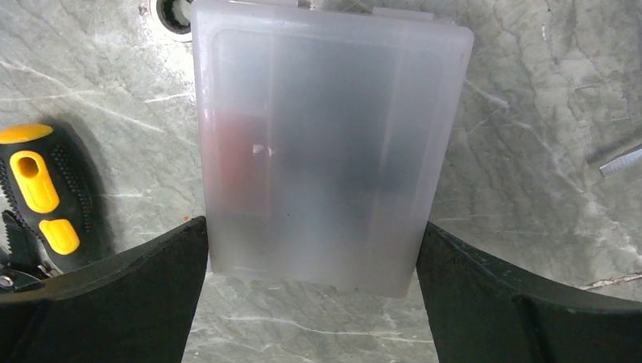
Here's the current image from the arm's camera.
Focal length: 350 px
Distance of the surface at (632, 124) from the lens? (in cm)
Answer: 14.7
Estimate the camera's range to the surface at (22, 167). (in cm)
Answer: 14.9
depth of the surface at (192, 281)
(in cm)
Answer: 13.1
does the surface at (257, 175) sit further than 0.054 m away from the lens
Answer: yes
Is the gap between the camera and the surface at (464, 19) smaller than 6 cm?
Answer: no
